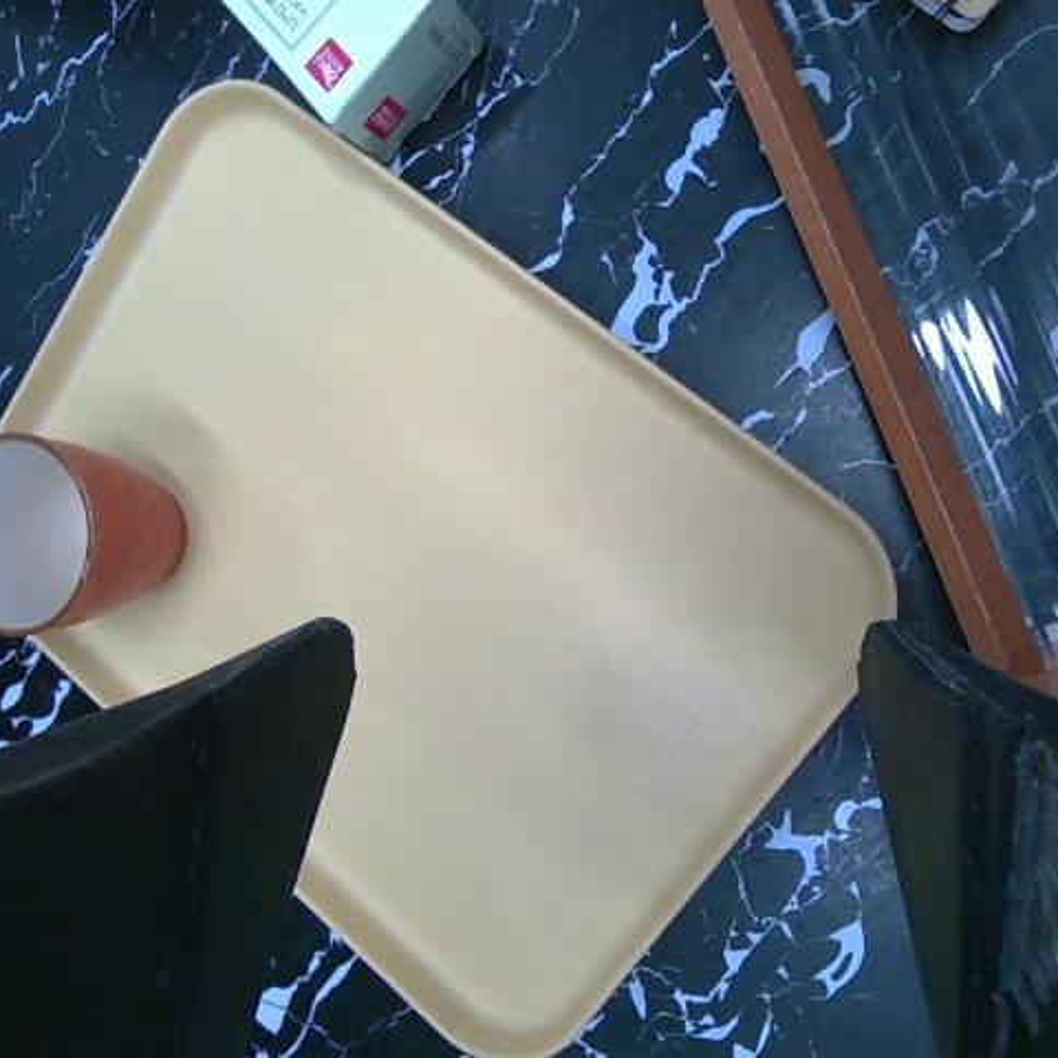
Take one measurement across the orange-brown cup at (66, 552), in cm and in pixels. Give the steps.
Physical size ≈ 5.7 cm
Opposite edges: (66, 444), (66, 624)
Apparent size = 624 − 444 = 180 px
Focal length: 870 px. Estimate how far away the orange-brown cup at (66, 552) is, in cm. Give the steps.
Depth = focal length × physical size / apparent size = 870 × 5.7 / 180 = 27.6 cm
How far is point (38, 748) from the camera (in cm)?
8.6
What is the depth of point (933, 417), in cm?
24.7
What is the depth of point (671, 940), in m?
0.283
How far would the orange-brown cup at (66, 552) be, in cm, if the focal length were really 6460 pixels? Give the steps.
Depth = focal length × physical size / apparent size = 6460 × 5.7 / 180 = 204.6 cm
